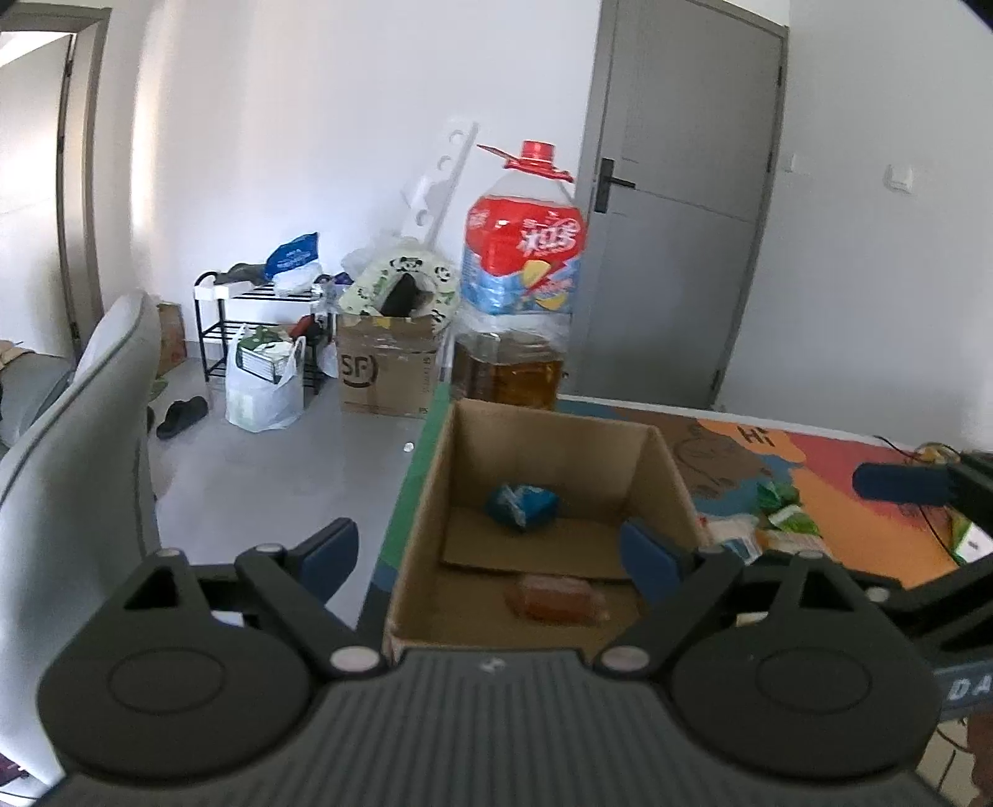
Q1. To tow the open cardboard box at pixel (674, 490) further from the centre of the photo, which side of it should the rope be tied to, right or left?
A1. Right

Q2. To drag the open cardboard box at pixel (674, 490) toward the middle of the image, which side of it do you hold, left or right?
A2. Left

